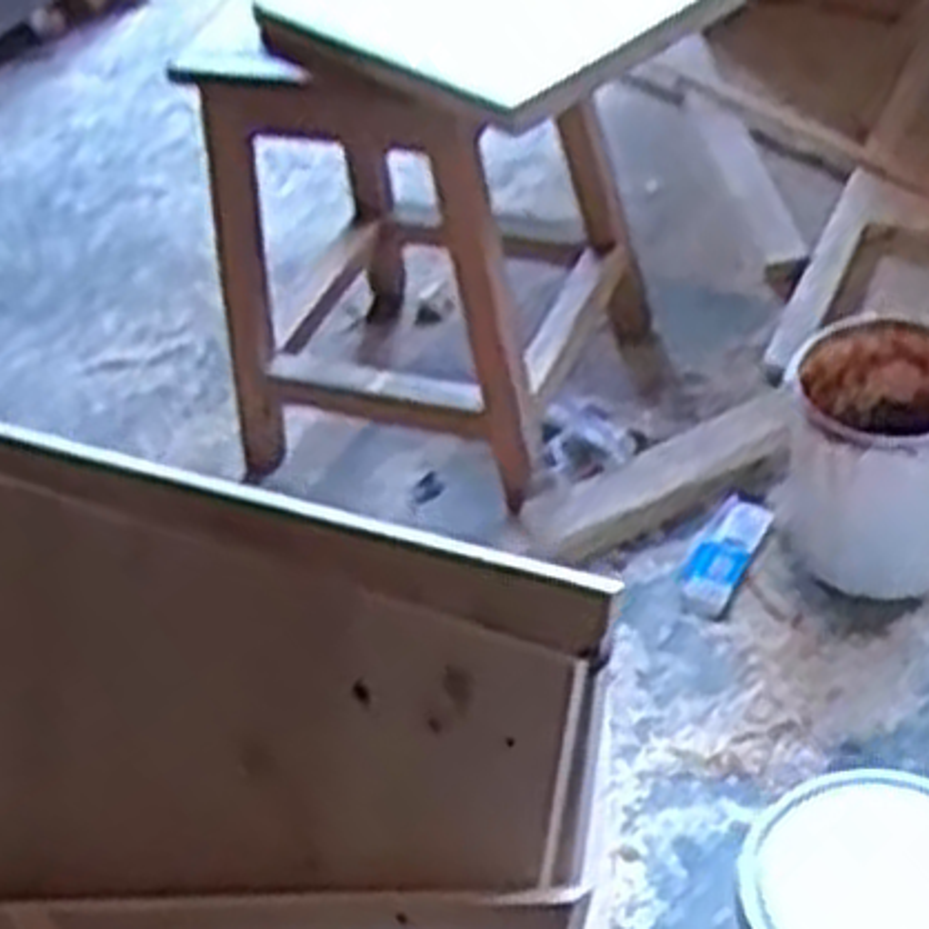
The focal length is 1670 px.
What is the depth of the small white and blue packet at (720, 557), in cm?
157.2
